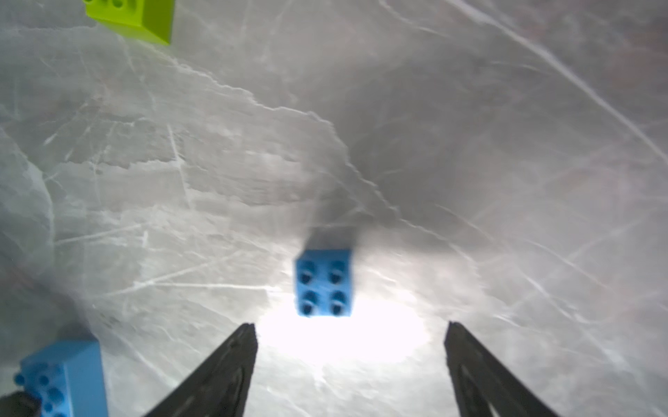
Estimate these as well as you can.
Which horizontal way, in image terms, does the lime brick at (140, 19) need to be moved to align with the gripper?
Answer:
right
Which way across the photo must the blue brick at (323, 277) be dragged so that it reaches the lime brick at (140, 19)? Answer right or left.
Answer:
left
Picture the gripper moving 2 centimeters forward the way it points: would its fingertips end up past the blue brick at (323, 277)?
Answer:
no
